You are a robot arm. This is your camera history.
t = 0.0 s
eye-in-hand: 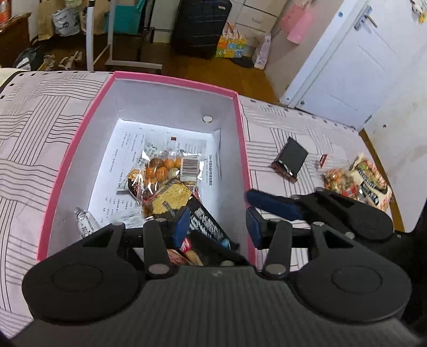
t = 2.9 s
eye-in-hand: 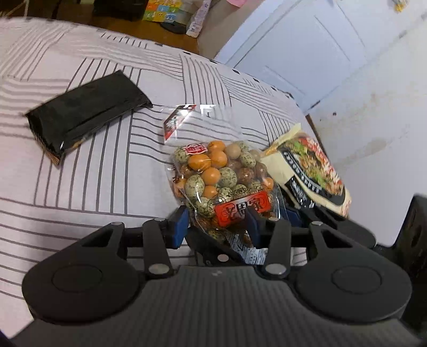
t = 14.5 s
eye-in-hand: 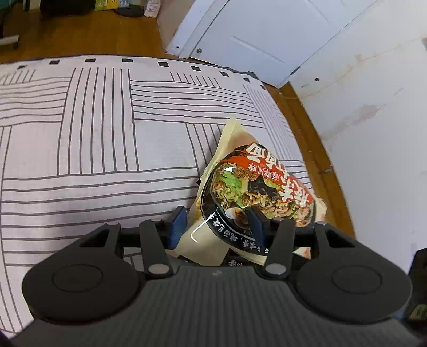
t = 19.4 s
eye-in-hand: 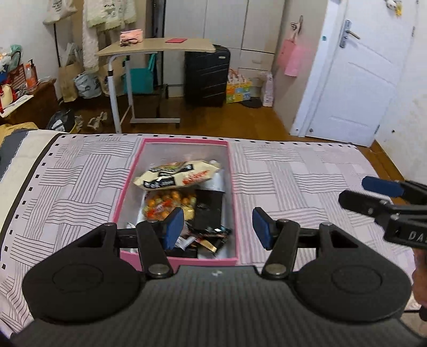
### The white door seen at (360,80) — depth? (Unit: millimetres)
It's about 1153 millimetres away.

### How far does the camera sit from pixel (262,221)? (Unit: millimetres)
111 millimetres, roughly.

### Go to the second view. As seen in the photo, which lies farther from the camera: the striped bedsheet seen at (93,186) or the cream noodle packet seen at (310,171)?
The cream noodle packet is more distant.

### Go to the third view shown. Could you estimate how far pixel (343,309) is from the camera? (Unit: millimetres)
35 millimetres or so.

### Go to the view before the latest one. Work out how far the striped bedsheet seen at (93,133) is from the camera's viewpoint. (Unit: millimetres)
160 millimetres, roughly.

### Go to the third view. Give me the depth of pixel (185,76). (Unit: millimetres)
Roughly 270 millimetres from the viewpoint.

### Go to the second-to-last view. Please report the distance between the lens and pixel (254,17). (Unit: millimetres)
Roughly 854 millimetres from the viewpoint.

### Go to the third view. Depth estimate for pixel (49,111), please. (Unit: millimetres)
Maybe 141 millimetres.

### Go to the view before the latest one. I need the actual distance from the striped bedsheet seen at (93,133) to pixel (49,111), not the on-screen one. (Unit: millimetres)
Roughly 59 millimetres.

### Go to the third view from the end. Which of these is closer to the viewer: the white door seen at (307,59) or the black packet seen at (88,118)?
The black packet, by the look of it.

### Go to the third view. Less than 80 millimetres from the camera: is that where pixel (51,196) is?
Nope

